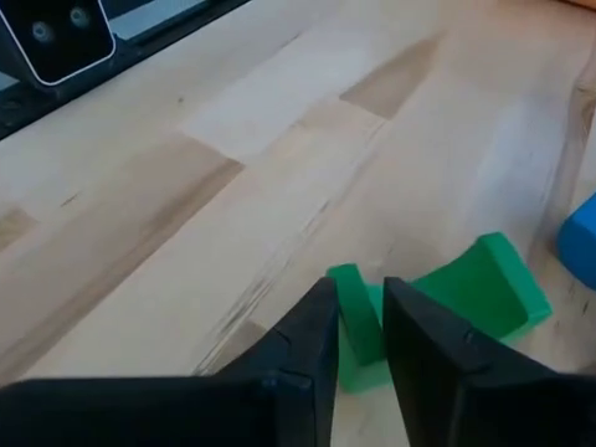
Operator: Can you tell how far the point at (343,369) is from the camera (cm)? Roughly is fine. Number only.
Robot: 11
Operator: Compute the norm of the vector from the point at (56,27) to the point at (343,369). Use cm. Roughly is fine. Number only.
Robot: 18
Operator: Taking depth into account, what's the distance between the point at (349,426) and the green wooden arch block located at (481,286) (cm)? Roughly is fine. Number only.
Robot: 6
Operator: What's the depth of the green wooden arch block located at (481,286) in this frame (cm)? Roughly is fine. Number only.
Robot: 11
